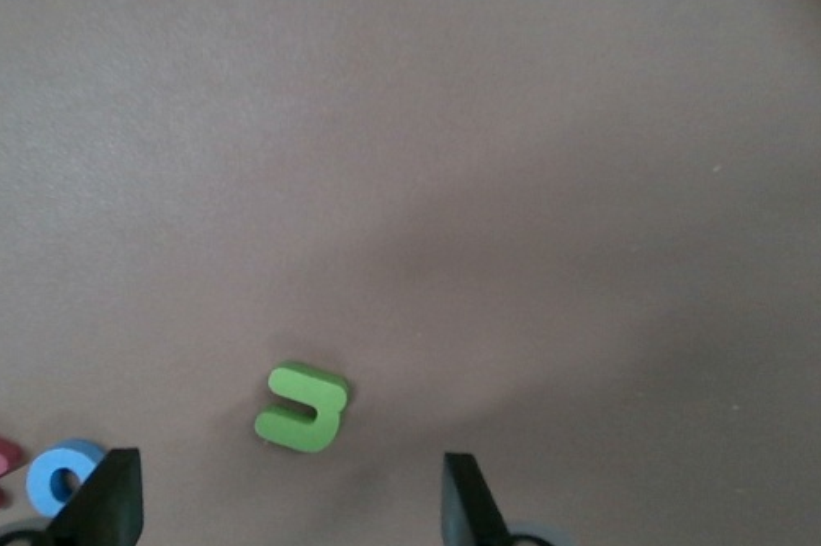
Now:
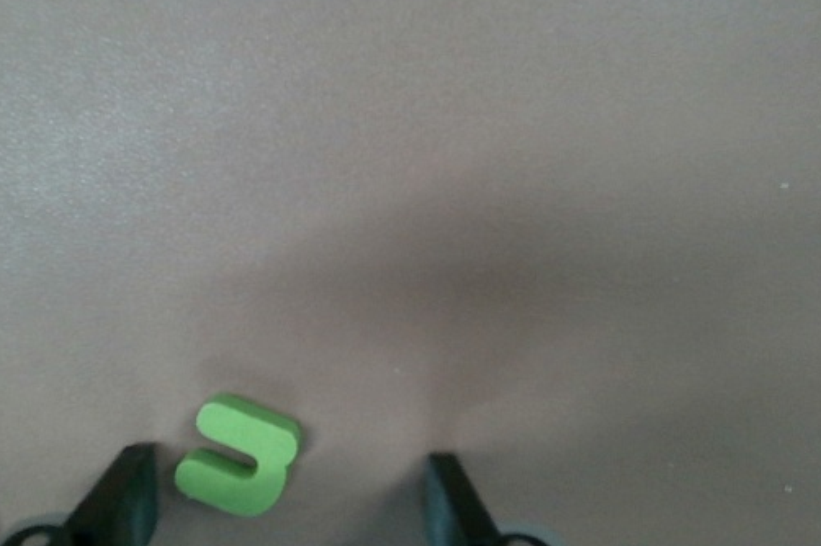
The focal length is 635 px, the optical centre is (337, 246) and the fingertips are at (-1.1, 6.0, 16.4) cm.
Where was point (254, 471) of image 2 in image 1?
[314, 418]
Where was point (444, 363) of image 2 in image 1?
[456, 327]
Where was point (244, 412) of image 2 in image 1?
[304, 374]
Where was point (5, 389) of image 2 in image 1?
[121, 369]
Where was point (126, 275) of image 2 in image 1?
[205, 275]
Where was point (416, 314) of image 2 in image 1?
[431, 290]
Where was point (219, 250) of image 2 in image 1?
[275, 252]
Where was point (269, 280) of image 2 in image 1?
[315, 272]
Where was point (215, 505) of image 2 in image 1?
[287, 445]
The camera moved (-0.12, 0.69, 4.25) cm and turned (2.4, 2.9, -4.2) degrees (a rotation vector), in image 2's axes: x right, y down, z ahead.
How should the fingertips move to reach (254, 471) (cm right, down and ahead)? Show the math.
In image 1: (314, 418)
Lens distortion: small
With the camera's turn undone = (314, 418) rotated by (-2.4, -2.9, 4.2) degrees = (268, 444)
Disparity in y = 444 − 471 = -27 px
Pixels from centre = 444 − 246 = 198 px
Depth = (focal length × move down − pixels from centre × move ahead) ÷ disparity = (635 × 0.69 − 198 × 4.25) ÷ (-27) = (438.15 − 841.5) ÷ (-27) = -403.35 ÷ (-27) = 14.9 cm
Right of the camera = (x − centre x) × depth ÷ focal length = (254 − 337) × 14.9 ÷ 635 = -1.9 cm
Down from the camera = (y − centre y) × depth ÷ focal length = (471 − 246) × 14.9 ÷ 635 = 5.3 cm
From the fingertips = (right, down, depth) − fingertips = (-1.9, 5.3, 14.9) − (-1.1, 6.0, 16.4) = (-0.8, -0.7, -1.5) cm
Is that point where the fingertips would close? yes
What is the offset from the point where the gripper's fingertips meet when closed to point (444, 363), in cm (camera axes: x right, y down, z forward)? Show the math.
In image 1: (456, 327)
Lens distortion: small
With the camera's turn undone = (456, 327) rotated by (-2.4, -2.9, 4.2) degrees = (417, 361)
Disparity in x = 417 − 444 = -27 px
Pixels from centre = 417 − 337 = 80 px
Depth = (focal length × move right − pixels from centre × move ahead) ÷ disparity = (635 × (-0.12) − 80 × 4.25) ÷ (-27) = (-76.2 − 340) ÷ (-27) = -416.2 ÷ (-27) = 15.4 cm
Right of the camera = (x − centre x) × depth ÷ focal length = (444 − 337) × 15.4 ÷ 635 = 2.6 cm
Down from the camera = (y − centre y) × depth ÷ focal length = (363 − 246) × 15.4 ÷ 635 = 2.8 cm
From the fingertips = (right, down, depth) − fingertips = (2.6, 2.8, 15.4) − (-1.1, 6.0, 16.4) = (3.7, -3.2, -1.0) cm
Is that point where the fingertips would close? no
